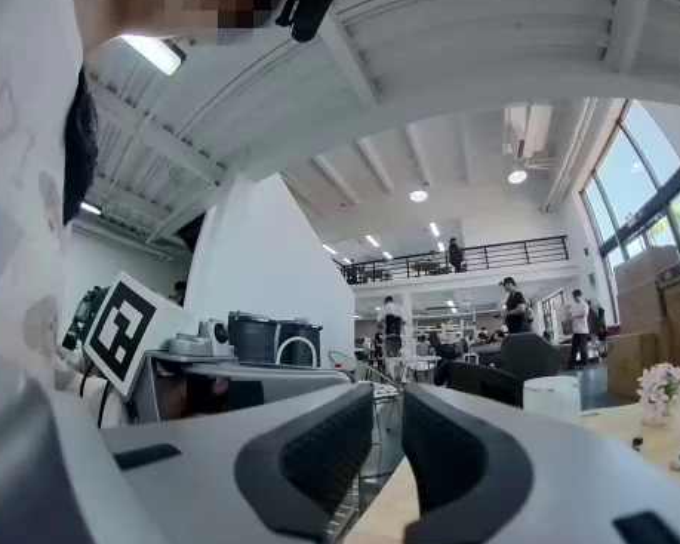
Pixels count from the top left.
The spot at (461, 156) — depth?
approximately 5.65 metres
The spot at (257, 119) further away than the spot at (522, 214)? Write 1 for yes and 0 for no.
0
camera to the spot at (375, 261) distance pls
approximately 7.94 metres
